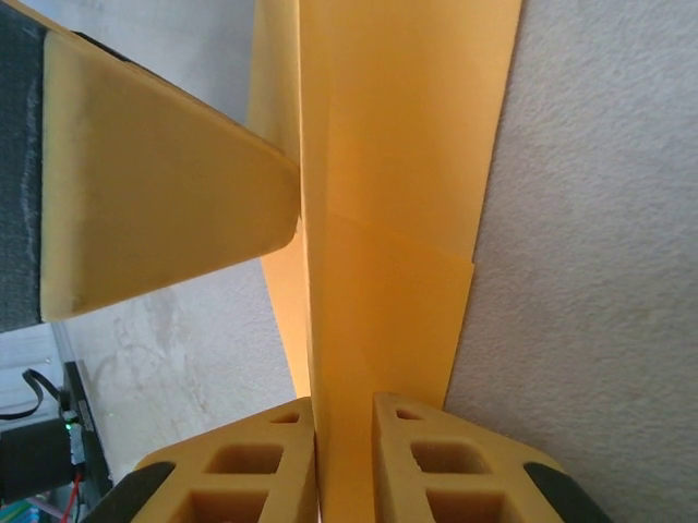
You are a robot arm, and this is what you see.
<question>Depth comparison between point (296, 268) and point (394, 497): which is farther?</question>
<answer>point (296, 268)</answer>
<question>How far does the camera sit from point (406, 20)?</question>
<answer>8.6cm</answer>
<question>How far is point (634, 60) away from point (40, 477)?</question>
<answer>49.2cm</answer>
<question>At what distance from the camera does point (40, 477) appear?</question>
<answer>37.4cm</answer>
<question>how far behind point (634, 60), depth-wise, is point (431, 316)?</question>
<answer>2.7cm</answer>
<question>Compute the depth of point (513, 229) in camera coordinates.</question>
<answer>7.6cm</answer>
<question>Please estimate how far point (431, 316) lies from point (406, 20).</question>
<answer>6.0cm</answer>
